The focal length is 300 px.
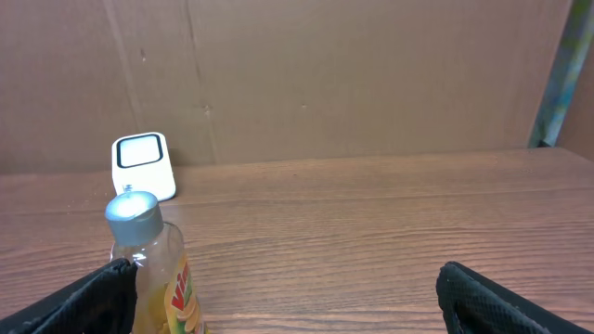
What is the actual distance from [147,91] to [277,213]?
36.3 cm

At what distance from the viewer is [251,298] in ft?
1.043

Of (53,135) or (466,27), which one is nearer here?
(466,27)

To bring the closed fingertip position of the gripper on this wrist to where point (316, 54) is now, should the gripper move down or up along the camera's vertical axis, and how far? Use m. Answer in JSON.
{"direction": "up", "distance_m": 0.241}

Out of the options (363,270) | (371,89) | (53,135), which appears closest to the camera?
(363,270)

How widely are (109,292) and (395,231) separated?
378mm

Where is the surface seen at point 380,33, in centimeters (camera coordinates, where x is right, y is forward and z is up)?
(15.4, 53.9, 23.8)

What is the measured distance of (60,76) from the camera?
1.883 feet

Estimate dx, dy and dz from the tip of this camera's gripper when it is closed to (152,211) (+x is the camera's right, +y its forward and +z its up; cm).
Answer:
(-8.9, 9.5, 0.6)

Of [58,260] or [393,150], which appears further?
[393,150]

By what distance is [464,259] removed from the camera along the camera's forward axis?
35.2 centimetres

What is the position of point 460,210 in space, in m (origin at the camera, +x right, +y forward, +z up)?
(0.246, 0.442, -0.065)

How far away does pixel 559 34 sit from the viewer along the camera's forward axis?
1.771 ft

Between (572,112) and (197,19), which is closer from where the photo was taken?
(197,19)

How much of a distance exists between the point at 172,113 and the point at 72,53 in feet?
0.665

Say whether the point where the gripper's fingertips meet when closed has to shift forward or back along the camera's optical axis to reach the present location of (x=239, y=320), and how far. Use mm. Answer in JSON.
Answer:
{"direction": "forward", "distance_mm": 199}

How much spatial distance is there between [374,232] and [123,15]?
555 millimetres

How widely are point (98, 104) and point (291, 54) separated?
0.397 metres

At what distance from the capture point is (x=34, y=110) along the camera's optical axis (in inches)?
23.80

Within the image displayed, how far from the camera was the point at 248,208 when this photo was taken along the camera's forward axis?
0.479 metres

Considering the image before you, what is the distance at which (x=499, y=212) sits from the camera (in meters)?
0.430

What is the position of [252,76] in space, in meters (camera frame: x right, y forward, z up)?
(-0.079, 0.573, 0.170)

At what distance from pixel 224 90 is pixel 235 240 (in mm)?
309

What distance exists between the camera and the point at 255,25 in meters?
0.534

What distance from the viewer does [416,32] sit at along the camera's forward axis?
21.17 inches

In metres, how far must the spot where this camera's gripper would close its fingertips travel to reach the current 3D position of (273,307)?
0.238

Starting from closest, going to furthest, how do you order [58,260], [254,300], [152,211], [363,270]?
[152,211] → [254,300] → [363,270] → [58,260]
